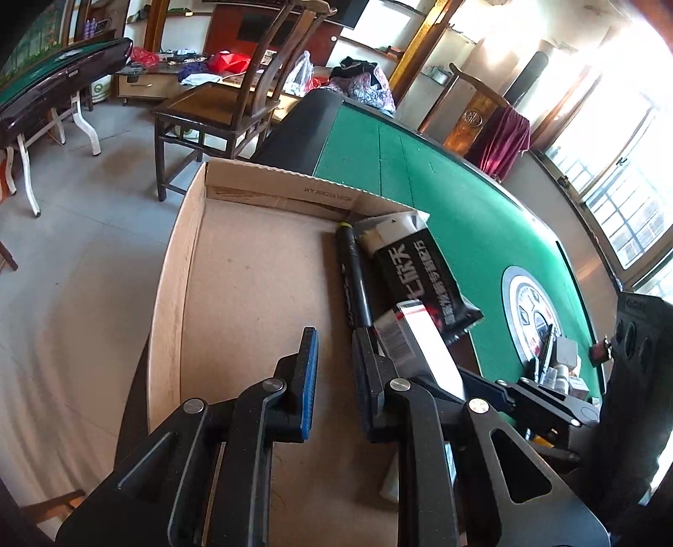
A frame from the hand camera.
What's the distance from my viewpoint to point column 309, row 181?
About 7.5 inches.
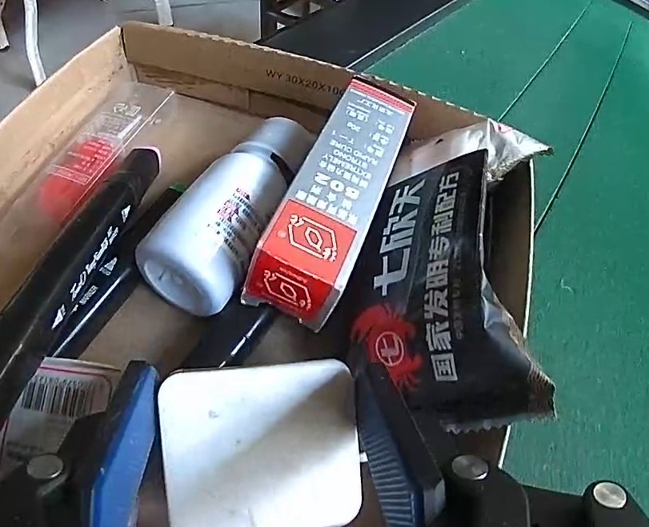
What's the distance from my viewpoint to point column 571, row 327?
About 7.5 inches.
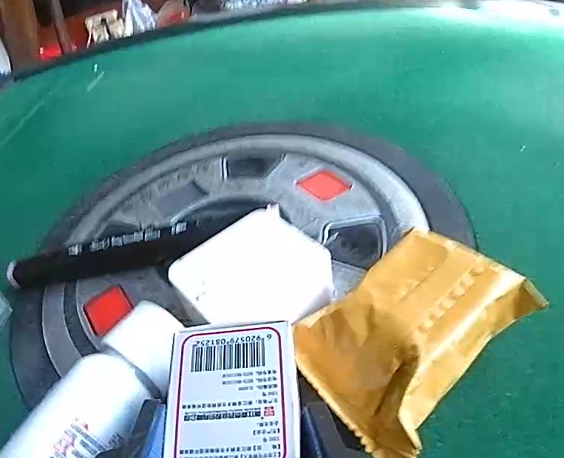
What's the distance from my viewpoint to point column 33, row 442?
About 4.5 inches.
